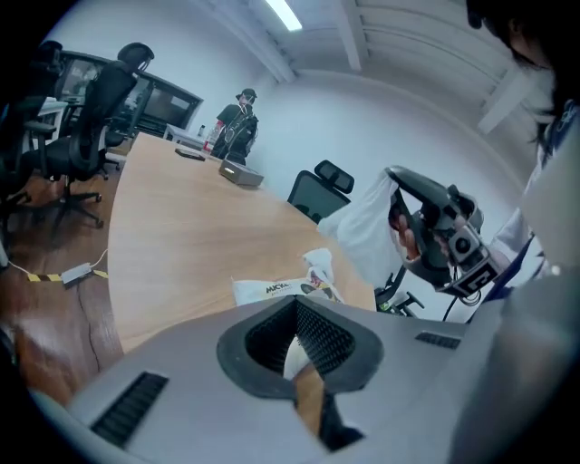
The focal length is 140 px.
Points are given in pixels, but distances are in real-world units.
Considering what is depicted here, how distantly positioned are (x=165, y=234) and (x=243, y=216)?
20.6 centimetres

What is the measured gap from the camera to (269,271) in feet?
0.740

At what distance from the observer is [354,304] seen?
27.5 cm

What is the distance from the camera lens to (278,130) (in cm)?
183.9

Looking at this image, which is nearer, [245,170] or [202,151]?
[245,170]

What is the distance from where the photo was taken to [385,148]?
1212 millimetres

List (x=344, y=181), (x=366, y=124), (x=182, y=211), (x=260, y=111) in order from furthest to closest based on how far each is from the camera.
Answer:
(x=260, y=111) → (x=366, y=124) → (x=344, y=181) → (x=182, y=211)

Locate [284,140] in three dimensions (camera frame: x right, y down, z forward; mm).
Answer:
(-118, -1337, 1806)

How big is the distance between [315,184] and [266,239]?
0.932 meters

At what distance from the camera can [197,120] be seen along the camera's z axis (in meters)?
1.716

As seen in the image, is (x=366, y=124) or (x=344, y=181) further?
(x=366, y=124)

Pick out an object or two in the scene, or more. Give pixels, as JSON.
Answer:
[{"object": "pack", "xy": [267, 289]}]

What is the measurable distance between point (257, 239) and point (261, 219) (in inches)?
4.55

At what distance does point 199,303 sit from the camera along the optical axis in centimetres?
11.5

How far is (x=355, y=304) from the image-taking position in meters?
0.281

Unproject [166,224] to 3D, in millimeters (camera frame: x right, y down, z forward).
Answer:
(-190, -9, 164)

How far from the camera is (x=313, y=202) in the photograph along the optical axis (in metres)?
1.120

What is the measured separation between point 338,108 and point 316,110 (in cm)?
31.1
